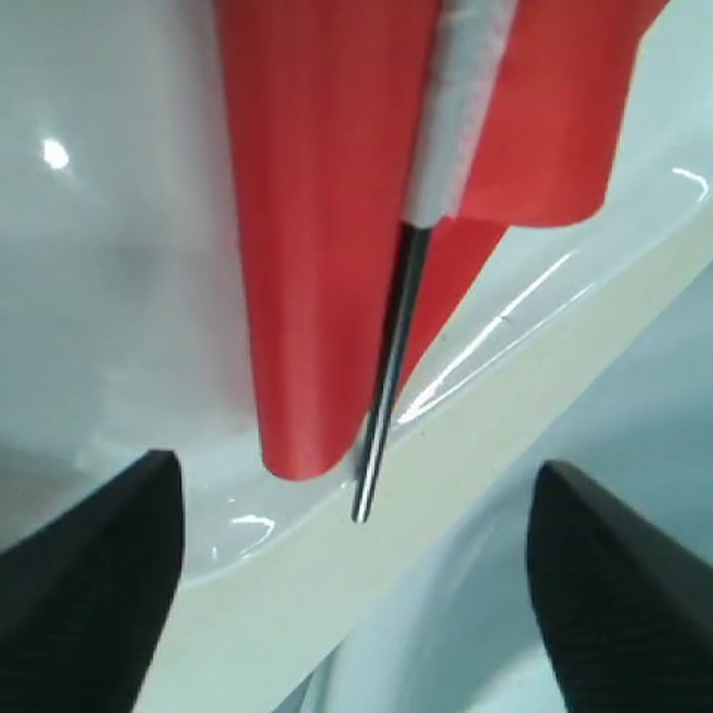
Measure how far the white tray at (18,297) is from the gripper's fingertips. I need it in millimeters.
The gap is 63 millimeters.

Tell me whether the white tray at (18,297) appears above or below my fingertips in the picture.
The white tray at (18,297) appears above the fingertips in the picture.

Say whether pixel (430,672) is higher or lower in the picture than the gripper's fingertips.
In the picture, pixel (430,672) appears lower than the gripper's fingertips.

